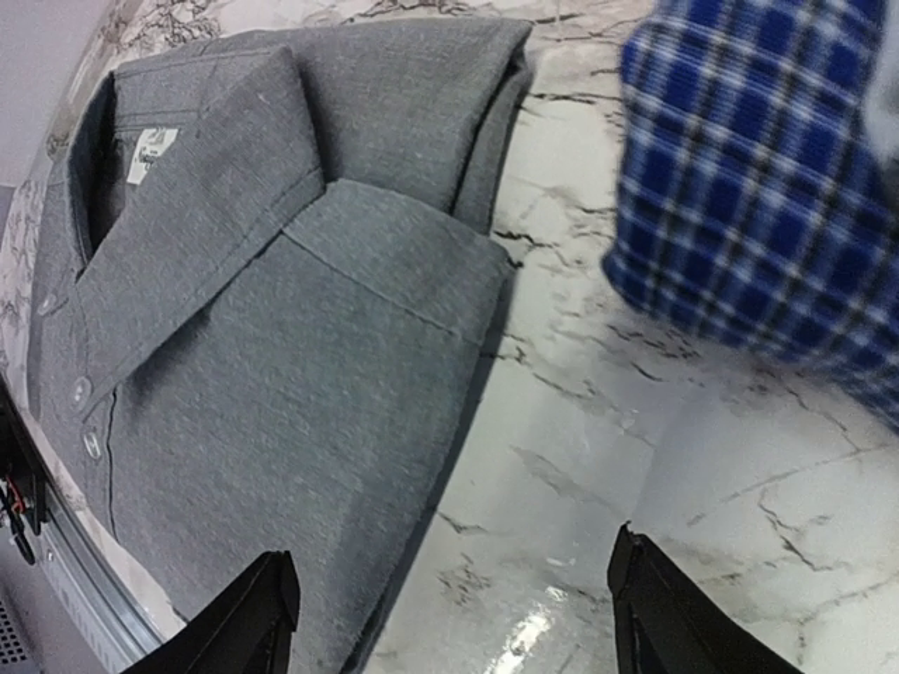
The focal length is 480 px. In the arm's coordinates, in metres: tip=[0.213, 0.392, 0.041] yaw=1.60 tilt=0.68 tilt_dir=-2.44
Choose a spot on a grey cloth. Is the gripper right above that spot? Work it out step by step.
Grey cloth: at (260, 322)
Going straight down, the gripper lands at: (493, 535)
Error right in the image ≈ -0.053 m
Error up in the image ≈ 0.057 m
Image right, in the arm's axes = (cos(yaw), sin(yaw)) = (cos(1.60), sin(1.60)) = (-0.029, 1.000)
Image up, in the arm's axes = (-sin(yaw), cos(yaw)) = (-1.000, -0.029)
Move = error right · image right + error up · image up = -0.053 · (-0.029, 1.000) + 0.057 · (-1.000, -0.029) = (-0.055, -0.055) m
Target = tip + move = (0.213, 0.392) + (-0.055, -0.055) = (0.158, 0.337) m
Length of the move = √((-0.055)² + (-0.055)²) = 0.078 m
Lined up (within 0.02 m)? 0.078 ≥ 0.02, so no
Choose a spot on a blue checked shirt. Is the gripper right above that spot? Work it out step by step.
Blue checked shirt: at (756, 242)
Going straight down, the gripper lands at: (493, 535)
Error right in the image ≈ 0.053 m
Error up in the image ≈ 0.056 m
Image right, in the arm's axes = (cos(yaw), sin(yaw)) = (cos(1.60), sin(1.60)) = (-0.029, 1.000)
Image up, in the arm's axes = (-sin(yaw), cos(yaw)) = (-1.000, -0.029)
Move = error right · image right + error up · image up = 0.053 · (-0.029, 1.000) + 0.056 · (-1.000, -0.029) = (-0.058, 0.051) m
Target = tip + move = (0.213, 0.392) + (-0.058, 0.051) = (0.155, 0.443) m
Length of the move = √((-0.058)² + 0.051²) = 0.077 m
Lined up (within 0.02 m)? 0.077 ≥ 0.02, so no
